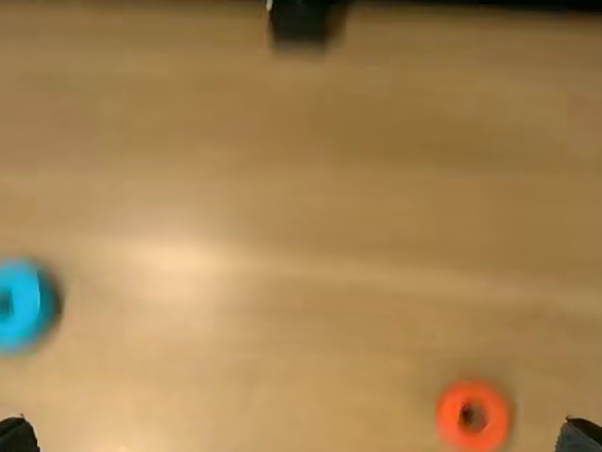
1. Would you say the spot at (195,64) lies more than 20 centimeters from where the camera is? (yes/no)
Yes
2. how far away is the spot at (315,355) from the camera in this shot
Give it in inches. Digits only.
13.9
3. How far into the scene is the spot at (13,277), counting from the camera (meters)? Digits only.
0.376
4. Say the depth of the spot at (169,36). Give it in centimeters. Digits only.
47.3
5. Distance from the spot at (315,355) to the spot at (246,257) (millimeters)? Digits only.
86
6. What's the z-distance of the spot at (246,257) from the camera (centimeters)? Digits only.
38.5
